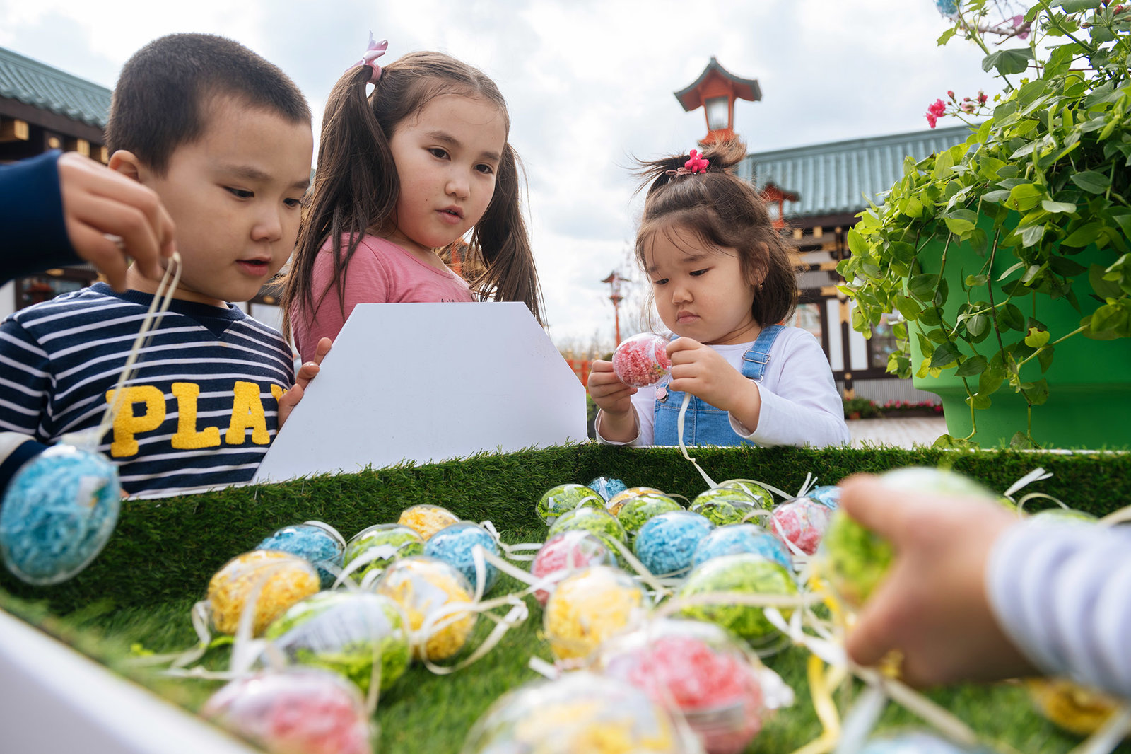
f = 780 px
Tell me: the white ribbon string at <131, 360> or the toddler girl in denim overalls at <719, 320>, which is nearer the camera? The white ribbon string.
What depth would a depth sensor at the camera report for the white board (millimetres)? 629mm.
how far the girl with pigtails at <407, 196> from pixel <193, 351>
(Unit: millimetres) 286mm.
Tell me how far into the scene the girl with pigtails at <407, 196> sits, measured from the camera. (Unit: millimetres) 808mm.
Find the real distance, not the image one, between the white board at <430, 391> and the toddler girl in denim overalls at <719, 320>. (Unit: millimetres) 398mm.
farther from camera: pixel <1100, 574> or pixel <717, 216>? Pixel <717, 216>.
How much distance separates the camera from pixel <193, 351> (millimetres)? 615mm.
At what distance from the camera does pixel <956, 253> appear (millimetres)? 633mm.
